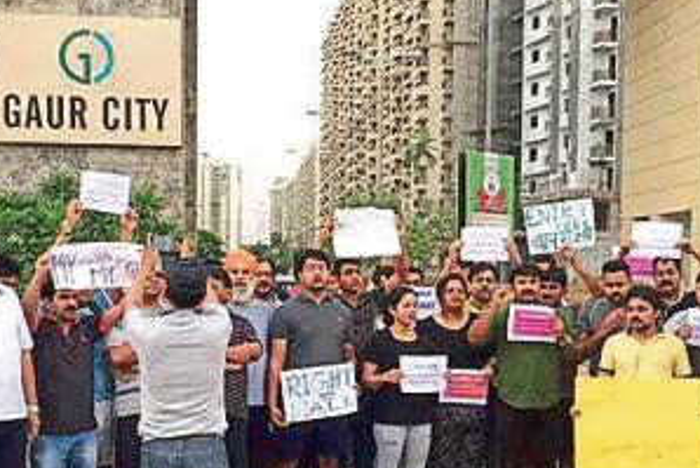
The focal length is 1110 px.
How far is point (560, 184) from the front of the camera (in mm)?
62877

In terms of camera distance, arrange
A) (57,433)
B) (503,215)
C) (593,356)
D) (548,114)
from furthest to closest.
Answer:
(548,114), (503,215), (593,356), (57,433)

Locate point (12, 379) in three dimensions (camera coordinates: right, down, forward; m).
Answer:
(-1.57, 0.68, 5.20)

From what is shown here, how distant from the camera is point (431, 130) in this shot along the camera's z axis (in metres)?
78.4

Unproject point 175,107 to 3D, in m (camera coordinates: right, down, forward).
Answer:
(-2.21, -1.60, 14.18)

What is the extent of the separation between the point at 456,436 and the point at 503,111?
67.7 meters

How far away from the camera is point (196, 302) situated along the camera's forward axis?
14.9ft

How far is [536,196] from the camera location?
207 ft

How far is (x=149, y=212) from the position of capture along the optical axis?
13.4 metres

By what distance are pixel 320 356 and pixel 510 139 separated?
2664 inches

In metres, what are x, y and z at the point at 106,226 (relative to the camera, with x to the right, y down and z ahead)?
(-2.77, -0.07, 12.76)

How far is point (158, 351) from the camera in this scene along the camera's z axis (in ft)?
14.9

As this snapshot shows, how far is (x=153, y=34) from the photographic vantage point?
14.1 meters

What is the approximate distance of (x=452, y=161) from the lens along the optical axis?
7551 centimetres

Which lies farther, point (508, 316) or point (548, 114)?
point (548, 114)

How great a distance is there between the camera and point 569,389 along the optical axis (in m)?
6.52

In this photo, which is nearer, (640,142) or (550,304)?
(550,304)

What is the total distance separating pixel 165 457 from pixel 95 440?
1439 mm

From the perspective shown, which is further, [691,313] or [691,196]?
[691,196]

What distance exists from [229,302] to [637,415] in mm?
2344

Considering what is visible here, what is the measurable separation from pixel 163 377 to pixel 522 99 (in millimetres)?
66920

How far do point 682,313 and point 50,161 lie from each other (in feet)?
32.0

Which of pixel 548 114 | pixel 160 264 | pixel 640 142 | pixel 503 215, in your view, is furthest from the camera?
pixel 548 114
